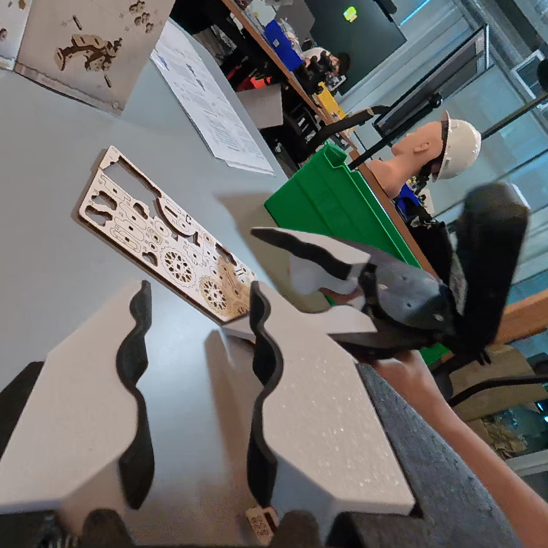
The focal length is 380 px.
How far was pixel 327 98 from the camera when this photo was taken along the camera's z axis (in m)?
4.25

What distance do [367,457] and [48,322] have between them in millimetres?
136

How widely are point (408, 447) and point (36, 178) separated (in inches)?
8.14

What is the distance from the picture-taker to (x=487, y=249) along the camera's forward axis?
0.801ft

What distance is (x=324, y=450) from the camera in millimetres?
71

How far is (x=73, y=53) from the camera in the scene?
0.24 meters

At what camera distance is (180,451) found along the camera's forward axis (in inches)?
6.62

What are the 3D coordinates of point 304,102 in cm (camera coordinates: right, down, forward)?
(21.6, -146.1, 362.5)

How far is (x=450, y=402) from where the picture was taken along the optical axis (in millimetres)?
2041

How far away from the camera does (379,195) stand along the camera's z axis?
5.651 feet

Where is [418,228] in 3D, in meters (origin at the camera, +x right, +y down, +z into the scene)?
(0.570, -0.167, 1.737)

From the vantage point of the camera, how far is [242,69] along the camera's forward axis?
10.470 feet

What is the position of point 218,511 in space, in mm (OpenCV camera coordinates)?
(-26, 114, 168)

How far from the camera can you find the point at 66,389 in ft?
0.24

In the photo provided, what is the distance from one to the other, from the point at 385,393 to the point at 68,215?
0.18 m
